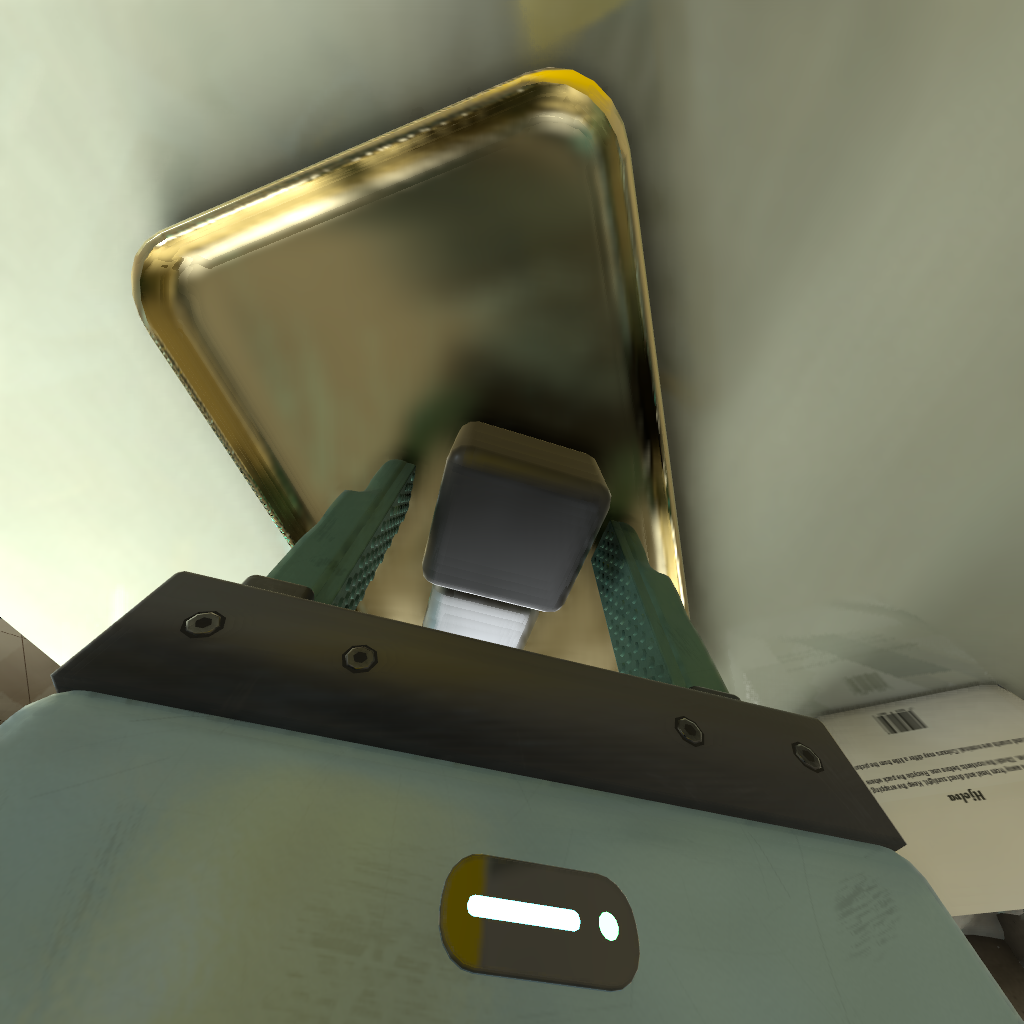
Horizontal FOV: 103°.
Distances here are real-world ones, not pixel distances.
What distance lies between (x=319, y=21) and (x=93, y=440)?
0.151 metres

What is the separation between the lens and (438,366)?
0.433 feet

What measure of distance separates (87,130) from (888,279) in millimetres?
229

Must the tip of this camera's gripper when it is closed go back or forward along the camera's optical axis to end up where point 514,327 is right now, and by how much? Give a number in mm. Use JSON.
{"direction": "back", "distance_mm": 27}

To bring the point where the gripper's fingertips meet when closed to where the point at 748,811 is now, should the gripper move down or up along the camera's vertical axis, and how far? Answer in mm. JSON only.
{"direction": "down", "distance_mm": 39}

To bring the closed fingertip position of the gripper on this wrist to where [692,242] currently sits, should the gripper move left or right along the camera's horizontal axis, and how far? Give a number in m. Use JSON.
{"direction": "right", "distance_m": 0.054}

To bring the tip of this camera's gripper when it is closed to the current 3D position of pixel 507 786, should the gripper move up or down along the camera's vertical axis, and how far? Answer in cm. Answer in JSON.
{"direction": "down", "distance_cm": 3.1}

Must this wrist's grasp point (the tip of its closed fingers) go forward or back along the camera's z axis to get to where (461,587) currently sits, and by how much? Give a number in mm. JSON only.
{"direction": "back", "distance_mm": 23}

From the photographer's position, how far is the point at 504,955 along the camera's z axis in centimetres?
3.4

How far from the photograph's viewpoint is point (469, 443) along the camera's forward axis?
0.114m

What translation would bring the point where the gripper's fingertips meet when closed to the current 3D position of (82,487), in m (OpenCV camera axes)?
(-0.168, -0.011, 0.006)

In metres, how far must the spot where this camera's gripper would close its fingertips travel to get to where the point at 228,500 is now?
0.112

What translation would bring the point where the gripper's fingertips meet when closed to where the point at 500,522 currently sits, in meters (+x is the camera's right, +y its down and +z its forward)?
(-0.002, 0.002, -0.035)

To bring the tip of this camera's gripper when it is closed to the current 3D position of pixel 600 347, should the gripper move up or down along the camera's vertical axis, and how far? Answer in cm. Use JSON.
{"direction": "up", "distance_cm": 5.3}

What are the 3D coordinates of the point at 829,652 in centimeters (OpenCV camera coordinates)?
(15.2, 6.7, 19.3)

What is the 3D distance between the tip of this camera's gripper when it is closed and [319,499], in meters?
0.073

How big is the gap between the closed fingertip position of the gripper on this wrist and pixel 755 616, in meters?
0.125

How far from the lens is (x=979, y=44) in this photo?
9.7cm

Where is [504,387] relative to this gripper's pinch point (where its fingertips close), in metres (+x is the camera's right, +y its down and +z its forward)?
(-0.001, -0.043, -0.018)
